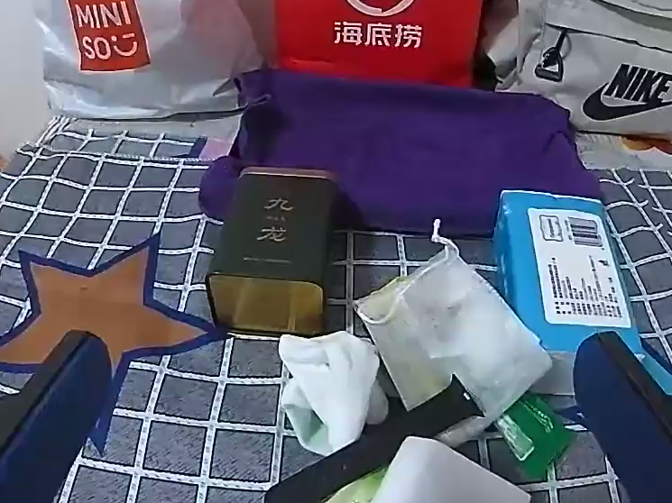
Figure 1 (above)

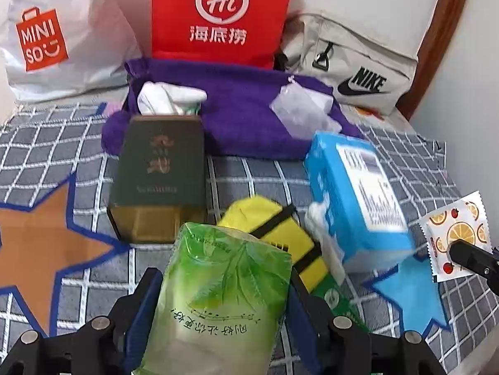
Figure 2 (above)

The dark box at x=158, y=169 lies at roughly 20.3 cm from the camera.
